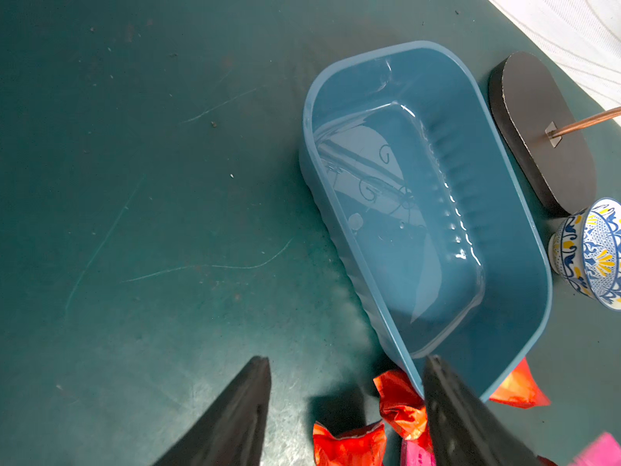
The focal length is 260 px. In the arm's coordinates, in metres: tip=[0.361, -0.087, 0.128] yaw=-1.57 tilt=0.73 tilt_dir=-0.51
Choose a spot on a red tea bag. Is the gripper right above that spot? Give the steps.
Red tea bag: pixel (358, 447)
Where the gripper would land: (289, 320)
Offset right in the picture ~ 0.044 m
Offset up in the picture ~ -0.078 m
Picture right, in the arm's axes = (cos(yaw), sin(yaw)) = (cos(-1.57), sin(-1.57)) = (0.001, -1.000)
Picture up, in the arm's axes = (-sin(yaw), cos(yaw)) = (1.000, 0.001)
Move = offset right * picture right + offset up * picture up = 0.044 * (0.001, -1.000) + (-0.078) * (1.000, 0.001) = (-0.078, -0.044) m
New position = tip + move = (0.361, -0.087) + (-0.078, -0.044) = (0.283, -0.131) m
Distance to move = sqrt((-0.078)**2 + (-0.044)**2) = 0.090 m
Lined up (within 0.02 m)? 0.090 >= 0.02, so no
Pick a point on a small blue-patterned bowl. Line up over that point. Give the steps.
Small blue-patterned bowl: pixel (594, 245)
Where the gripper would land: (289, 320)
Offset right in the picture ~ 0.380 m
Offset up in the picture ~ 0.065 m
Picture right, in the arm's axes = (cos(yaw), sin(yaw)) = (cos(-1.57), sin(-1.57)) = (0.001, -1.000)
Picture up, in the arm's axes = (-sin(yaw), cos(yaw)) = (1.000, 0.001)
Move = offset right * picture right + offset up * picture up = 0.380 * (0.001, -1.000) + 0.065 * (1.000, 0.001) = (0.065, -0.380) m
New position = tip + move = (0.361, -0.087) + (0.065, -0.380) = (0.426, -0.467) m
Distance to move = sqrt(0.065**2 + (-0.380)**2) = 0.386 m
Lined up before moving (within 0.02 m)? 0.386 >= 0.02, so no
